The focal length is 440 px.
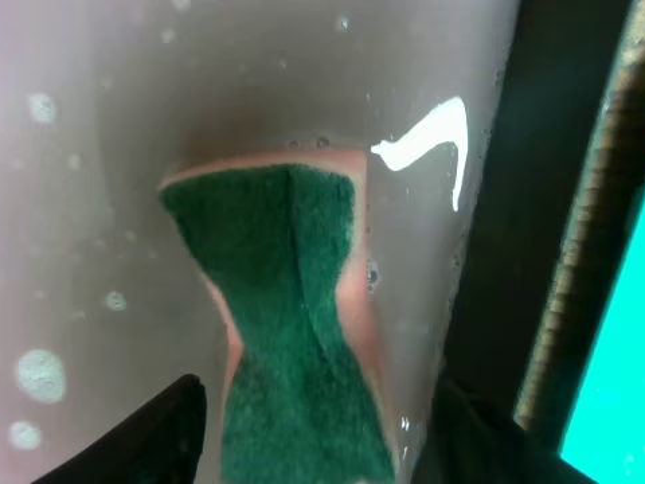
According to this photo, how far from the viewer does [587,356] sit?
129 mm

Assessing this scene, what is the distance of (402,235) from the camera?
0.13m

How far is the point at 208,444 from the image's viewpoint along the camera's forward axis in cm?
14.6

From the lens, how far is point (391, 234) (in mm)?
129

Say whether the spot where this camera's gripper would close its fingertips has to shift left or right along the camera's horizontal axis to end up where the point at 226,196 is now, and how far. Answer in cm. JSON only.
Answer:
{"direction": "left", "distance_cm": 2.0}

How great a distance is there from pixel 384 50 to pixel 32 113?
101 mm

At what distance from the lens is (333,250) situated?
9.8 cm

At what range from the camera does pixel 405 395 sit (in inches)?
5.57

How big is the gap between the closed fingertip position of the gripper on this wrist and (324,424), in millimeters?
14

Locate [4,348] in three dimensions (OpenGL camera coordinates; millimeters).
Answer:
(-104, -35, -141)

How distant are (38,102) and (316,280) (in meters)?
0.10

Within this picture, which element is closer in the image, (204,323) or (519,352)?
(519,352)

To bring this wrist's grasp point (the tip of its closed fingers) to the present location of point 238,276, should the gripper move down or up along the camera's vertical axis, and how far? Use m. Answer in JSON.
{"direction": "up", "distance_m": 0.026}

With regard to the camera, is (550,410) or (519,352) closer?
(519,352)

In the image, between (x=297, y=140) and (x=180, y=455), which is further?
(x=297, y=140)

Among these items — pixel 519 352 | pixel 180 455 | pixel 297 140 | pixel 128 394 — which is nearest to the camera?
pixel 180 455

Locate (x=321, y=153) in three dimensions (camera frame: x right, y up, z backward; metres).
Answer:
(0.000, 0.025, -0.124)

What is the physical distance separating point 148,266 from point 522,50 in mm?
120

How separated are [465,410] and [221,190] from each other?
66mm

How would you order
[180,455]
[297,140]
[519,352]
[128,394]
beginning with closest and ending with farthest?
[180,455], [519,352], [297,140], [128,394]

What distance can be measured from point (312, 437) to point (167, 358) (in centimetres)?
6.0

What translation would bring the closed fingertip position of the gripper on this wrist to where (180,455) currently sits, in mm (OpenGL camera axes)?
(-25, -5, 15)

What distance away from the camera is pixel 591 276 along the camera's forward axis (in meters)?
0.13

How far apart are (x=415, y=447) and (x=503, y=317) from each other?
0.06m

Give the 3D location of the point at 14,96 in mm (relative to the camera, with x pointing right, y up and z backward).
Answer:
(-87, 41, -122)

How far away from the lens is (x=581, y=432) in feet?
0.47

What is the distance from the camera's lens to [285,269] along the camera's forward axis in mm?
98
